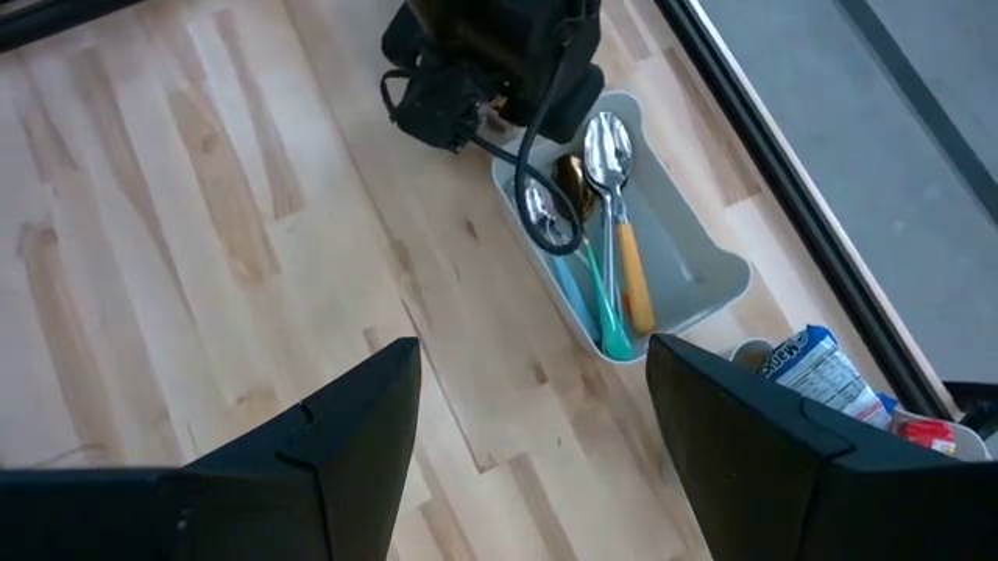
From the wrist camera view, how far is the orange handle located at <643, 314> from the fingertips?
About 349 mm

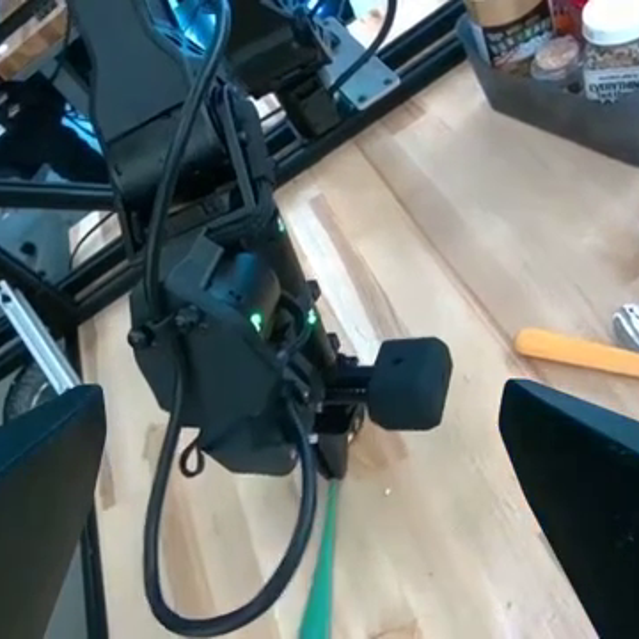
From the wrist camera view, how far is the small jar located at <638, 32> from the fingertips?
About 387 mm

